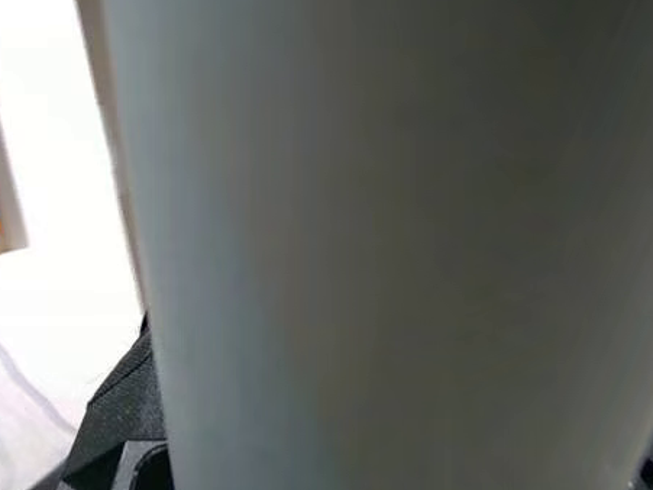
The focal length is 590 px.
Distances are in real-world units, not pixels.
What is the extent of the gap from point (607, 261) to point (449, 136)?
0.018 m

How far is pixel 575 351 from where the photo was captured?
2.11 inches

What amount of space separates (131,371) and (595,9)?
0.222 ft

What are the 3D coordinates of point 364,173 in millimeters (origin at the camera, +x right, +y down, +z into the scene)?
(3, -6, 46)

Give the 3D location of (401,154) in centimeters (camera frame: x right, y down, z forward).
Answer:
(0.6, -0.7, 4.6)

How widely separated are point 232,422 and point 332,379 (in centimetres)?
1.2

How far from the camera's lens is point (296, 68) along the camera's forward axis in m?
0.044

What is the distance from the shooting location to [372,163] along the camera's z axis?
0.150 feet

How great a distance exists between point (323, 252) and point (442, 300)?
0.011m

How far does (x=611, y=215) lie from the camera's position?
0.049 m

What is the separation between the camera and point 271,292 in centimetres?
5.1

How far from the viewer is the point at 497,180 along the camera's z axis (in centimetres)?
4.6

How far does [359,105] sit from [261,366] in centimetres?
2.6

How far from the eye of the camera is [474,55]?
4.4 cm

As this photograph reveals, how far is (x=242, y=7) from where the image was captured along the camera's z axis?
43 millimetres

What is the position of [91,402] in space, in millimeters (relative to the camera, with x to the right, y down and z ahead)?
(-31, 21, 76)

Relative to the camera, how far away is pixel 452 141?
0.045 m

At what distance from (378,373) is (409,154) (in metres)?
0.020
